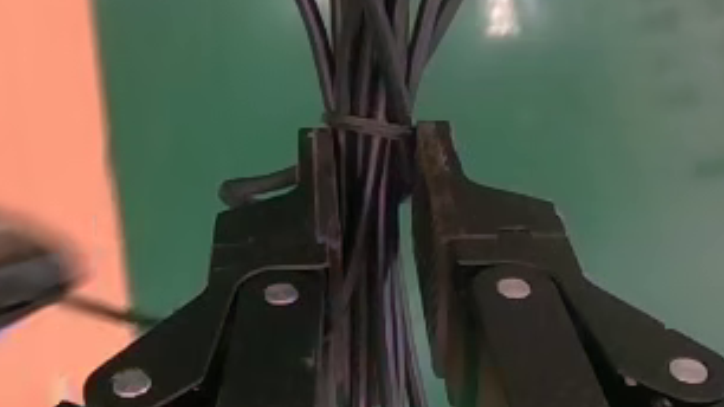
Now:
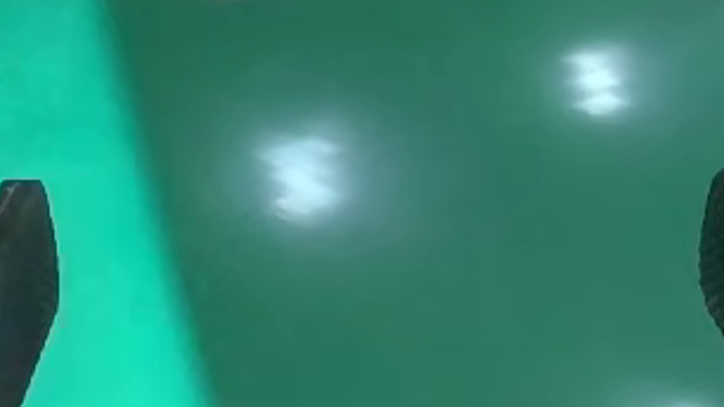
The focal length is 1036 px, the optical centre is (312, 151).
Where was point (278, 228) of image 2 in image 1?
out of view
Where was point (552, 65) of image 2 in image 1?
out of view
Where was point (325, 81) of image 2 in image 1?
out of view
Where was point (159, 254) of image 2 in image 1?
out of view
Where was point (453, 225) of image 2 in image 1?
out of view
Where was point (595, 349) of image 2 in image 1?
out of view
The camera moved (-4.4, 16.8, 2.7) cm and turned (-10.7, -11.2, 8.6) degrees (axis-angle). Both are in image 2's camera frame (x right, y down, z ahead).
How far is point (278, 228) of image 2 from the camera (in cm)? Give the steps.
Same point in image 1: out of view, so can't triangulate
Depth ≈ 53.4 cm
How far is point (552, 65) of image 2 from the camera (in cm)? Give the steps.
Same point in image 1: out of view, so can't triangulate
Depth ≈ 61.3 cm
